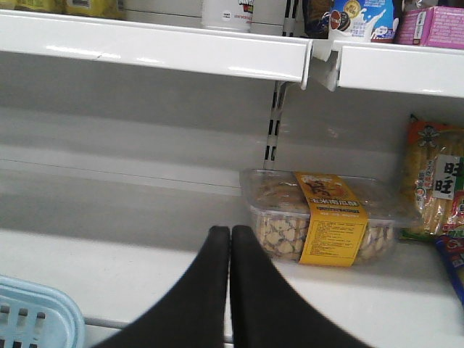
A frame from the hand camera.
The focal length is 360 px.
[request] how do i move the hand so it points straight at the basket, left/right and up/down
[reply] 7.2 inches to the left, then 7.3 inches down
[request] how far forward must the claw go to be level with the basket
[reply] 6.2 inches
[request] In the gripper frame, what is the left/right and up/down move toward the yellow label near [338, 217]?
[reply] 5.5 inches to the right, then 6.2 inches down
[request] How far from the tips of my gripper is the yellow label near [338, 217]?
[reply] 14.3 inches
